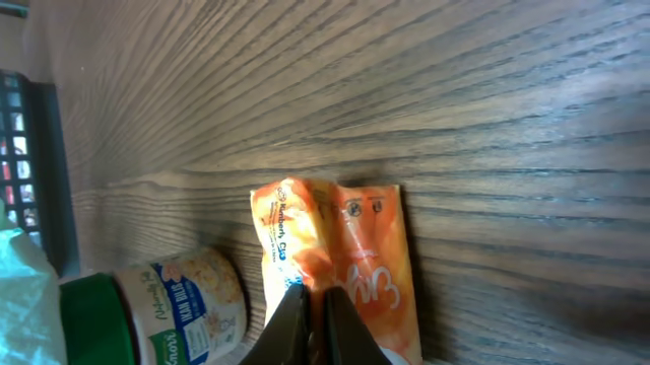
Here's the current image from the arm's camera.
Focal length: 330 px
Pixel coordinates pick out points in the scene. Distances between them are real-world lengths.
1. Quick check: how far is the spot at pixel (104, 263) from the spot at pixel (90, 101)?
20.6 centimeters.
2. Estimate the depth separation of the spot at pixel (104, 263) relative to the spot at pixel (345, 86).
29.9 centimeters.
3. If you measured straight from the spot at pixel (325, 220) to the spot at pixel (36, 79) with a ruler, what would you get?
84.5 centimeters.
4. I need to know: is the spot at pixel (325, 220) over 17 centimeters from the camera?
No.
